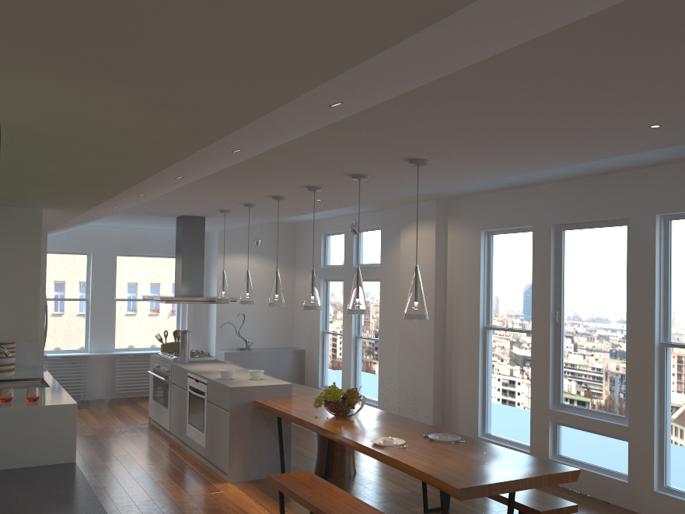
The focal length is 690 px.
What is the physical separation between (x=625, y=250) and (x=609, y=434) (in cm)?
152

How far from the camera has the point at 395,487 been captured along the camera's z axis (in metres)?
5.94

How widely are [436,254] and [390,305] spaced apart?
1.24m

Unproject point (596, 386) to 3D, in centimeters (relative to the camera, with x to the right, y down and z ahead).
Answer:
(217, 111, 587)

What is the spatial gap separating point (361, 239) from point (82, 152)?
22.0ft

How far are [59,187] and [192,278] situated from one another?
4.25m

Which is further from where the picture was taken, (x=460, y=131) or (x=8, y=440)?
(x=8, y=440)

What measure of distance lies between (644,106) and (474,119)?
2.39ft

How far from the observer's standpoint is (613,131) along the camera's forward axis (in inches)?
135

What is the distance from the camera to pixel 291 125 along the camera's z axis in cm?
283

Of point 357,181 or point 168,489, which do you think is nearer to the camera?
point 357,181

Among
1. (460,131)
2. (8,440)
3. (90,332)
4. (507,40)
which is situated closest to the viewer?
(507,40)

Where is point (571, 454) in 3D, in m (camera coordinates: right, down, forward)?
(2.03, 1.75, 6.08)

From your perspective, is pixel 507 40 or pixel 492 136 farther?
pixel 492 136

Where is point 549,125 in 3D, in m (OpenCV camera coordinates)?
(0.99, -0.63, 3.33)

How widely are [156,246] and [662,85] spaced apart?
8.93m

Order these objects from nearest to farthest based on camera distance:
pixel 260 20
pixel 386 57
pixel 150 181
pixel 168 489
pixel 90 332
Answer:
pixel 260 20 < pixel 386 57 < pixel 150 181 < pixel 168 489 < pixel 90 332

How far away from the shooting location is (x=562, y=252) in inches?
246

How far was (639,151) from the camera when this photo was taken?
389 centimetres

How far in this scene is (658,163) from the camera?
17.2ft

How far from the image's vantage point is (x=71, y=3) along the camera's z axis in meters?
1.33

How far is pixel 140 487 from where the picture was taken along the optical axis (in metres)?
5.78

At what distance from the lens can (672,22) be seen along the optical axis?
2027mm
